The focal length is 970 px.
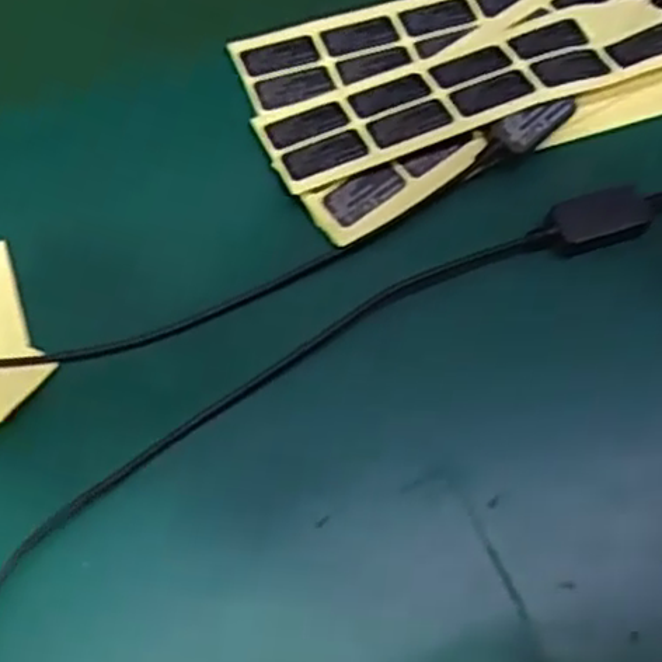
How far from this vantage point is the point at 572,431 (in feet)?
1.303

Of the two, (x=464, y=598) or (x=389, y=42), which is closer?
(x=464, y=598)

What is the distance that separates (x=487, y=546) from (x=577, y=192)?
0.536 ft

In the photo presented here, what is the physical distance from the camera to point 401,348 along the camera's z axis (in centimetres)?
40.2

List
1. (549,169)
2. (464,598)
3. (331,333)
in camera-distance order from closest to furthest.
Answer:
(464,598)
(331,333)
(549,169)

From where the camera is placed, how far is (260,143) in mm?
433

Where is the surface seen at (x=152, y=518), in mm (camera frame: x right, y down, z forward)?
(-66, 70, 357)

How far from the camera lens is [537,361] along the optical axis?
0.412m

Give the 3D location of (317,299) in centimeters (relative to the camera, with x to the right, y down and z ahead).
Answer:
(-0.6, -1.3, 40.4)

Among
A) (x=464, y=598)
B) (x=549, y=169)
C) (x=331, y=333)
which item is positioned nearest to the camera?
(x=464, y=598)

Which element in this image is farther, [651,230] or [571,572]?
[651,230]

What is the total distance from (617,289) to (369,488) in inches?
5.59

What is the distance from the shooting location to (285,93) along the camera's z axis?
17.74 inches

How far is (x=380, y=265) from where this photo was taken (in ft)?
1.345

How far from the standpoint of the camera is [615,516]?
14.92 inches

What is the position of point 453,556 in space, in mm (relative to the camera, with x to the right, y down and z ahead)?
(46, 84, 363)

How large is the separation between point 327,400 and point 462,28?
0.205m

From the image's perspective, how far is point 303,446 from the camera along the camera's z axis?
0.379 m

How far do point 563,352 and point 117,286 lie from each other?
0.211 meters

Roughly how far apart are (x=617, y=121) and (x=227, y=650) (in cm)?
29.7

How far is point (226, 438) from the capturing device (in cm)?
37.4

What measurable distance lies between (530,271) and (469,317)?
35mm
